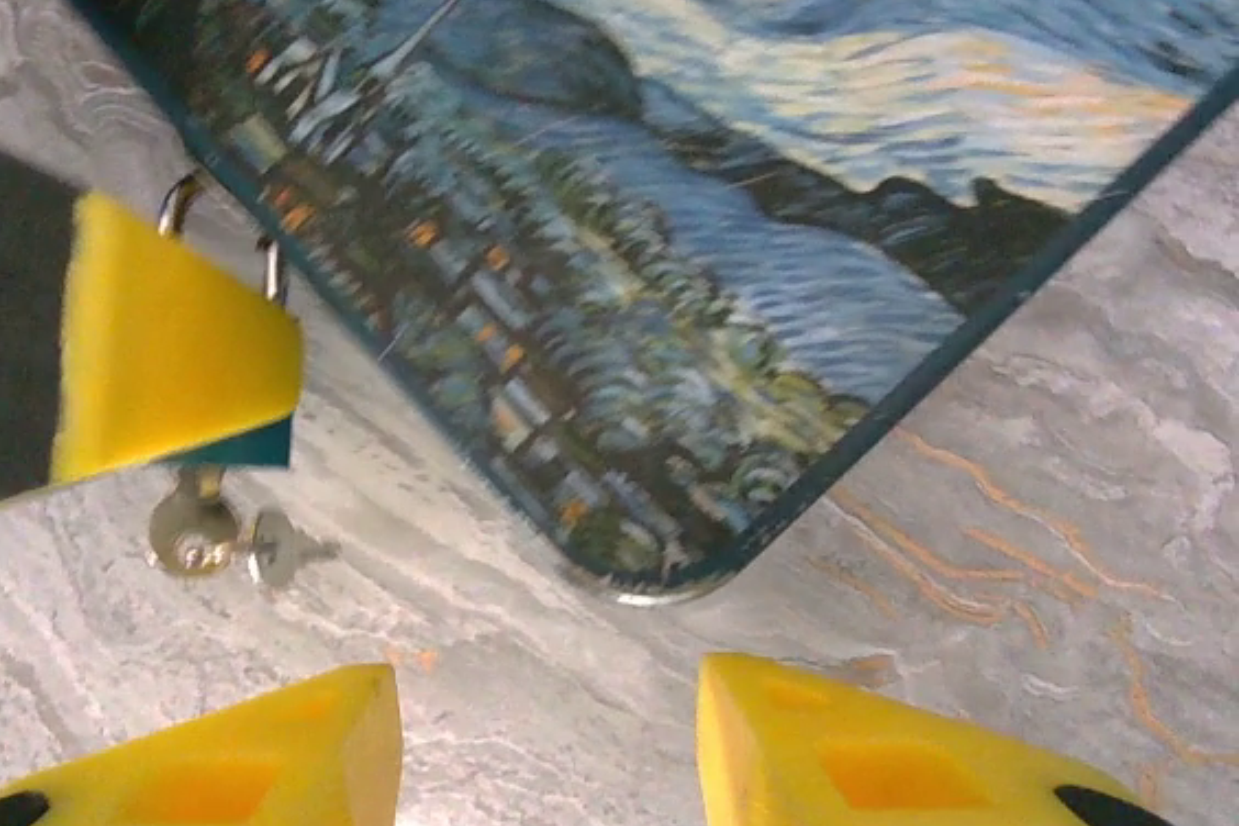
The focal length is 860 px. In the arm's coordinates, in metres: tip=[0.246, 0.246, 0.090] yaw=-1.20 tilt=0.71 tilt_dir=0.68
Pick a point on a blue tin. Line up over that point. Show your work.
Blue tin: at (712, 179)
Spot straight below the gripper: (647, 647)
Offset right in the picture ~ 0.022 m
Offset up in the picture ~ 0.057 m
Picture right, in the arm's axes = (cos(yaw), sin(yaw)) = (cos(-1.20), sin(-1.20)) = (0.362, -0.932)
Picture up, in the arm's axes = (-sin(yaw), cos(yaw)) = (0.932, 0.362)
Move = offset right * picture right + offset up * picture up = 0.022 * (0.362, -0.932) + 0.057 * (0.932, 0.362) = (0.061, 0.000) m
New position = tip + move = (0.246, 0.246) + (0.061, 0.000) = (0.307, 0.246) m
Length of the move = sqrt(0.061**2 + 0.000**2) = 0.061 m
Lined up already (within 0.02 m)? 0.061 >= 0.02, so no
